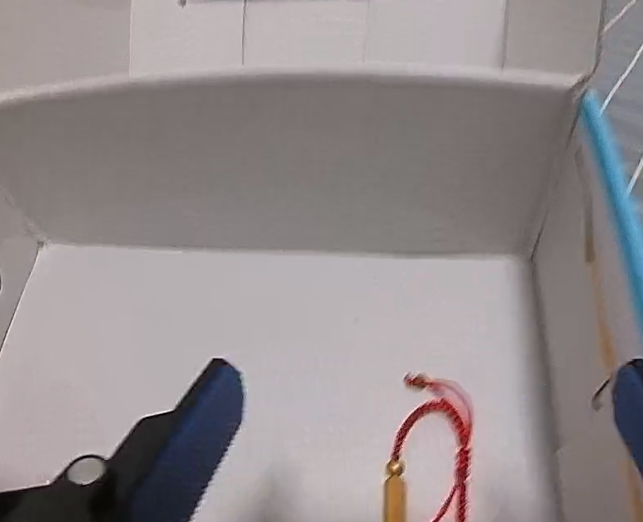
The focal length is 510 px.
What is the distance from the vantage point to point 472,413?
0.741 ft

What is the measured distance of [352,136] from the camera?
220 mm

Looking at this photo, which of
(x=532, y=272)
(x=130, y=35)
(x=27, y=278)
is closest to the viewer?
(x=532, y=272)

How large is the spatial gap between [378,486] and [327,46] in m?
0.342

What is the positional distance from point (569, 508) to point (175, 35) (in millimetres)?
460

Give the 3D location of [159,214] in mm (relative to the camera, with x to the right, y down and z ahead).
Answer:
(-94, -25, 282)

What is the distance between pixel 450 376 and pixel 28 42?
1.122 ft

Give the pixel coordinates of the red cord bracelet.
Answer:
(425, 487)

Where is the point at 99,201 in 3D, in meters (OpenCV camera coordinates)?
(-0.132, -0.032, 0.279)

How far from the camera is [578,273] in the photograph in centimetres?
18.5

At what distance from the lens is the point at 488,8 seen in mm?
373

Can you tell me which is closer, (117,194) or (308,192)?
(308,192)

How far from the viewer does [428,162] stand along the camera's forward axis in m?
0.225

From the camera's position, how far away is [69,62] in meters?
0.341

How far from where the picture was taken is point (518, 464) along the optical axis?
0.207 meters

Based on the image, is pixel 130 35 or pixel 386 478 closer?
pixel 386 478

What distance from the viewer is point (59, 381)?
0.264m

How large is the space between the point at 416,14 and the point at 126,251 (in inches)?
11.55
